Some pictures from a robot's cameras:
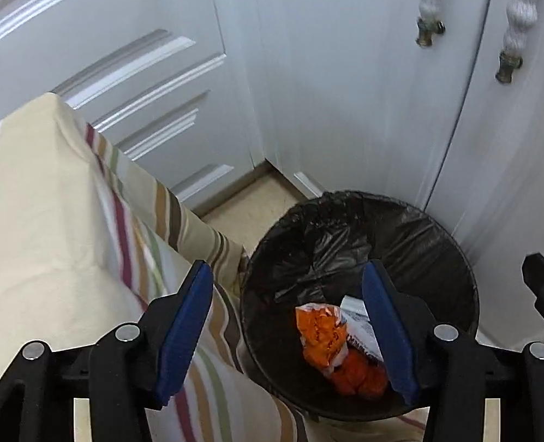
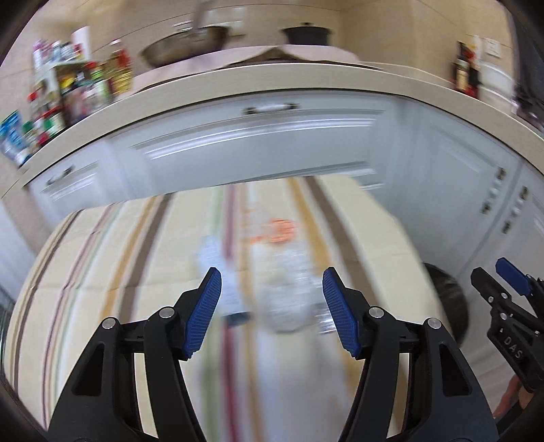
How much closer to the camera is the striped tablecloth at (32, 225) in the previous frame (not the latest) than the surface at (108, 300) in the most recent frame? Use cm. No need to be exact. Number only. 4
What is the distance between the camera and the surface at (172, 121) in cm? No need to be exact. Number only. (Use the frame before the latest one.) 57
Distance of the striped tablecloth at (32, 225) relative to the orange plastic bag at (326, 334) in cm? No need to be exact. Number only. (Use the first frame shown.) 33
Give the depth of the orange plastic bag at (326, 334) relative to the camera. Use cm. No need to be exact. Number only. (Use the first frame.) 38
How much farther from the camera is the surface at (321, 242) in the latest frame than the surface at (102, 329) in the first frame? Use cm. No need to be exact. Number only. 13
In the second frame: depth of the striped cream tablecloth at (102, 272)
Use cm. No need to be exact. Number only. 24
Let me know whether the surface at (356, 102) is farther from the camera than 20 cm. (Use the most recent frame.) Yep.
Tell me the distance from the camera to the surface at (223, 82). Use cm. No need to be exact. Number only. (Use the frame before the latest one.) 57
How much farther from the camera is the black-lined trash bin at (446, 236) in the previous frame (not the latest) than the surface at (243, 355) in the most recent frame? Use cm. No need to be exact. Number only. 20
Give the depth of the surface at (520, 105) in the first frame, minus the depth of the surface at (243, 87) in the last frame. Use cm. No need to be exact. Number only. -16
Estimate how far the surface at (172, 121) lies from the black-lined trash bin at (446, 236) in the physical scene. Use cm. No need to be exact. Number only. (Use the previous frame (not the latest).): 48
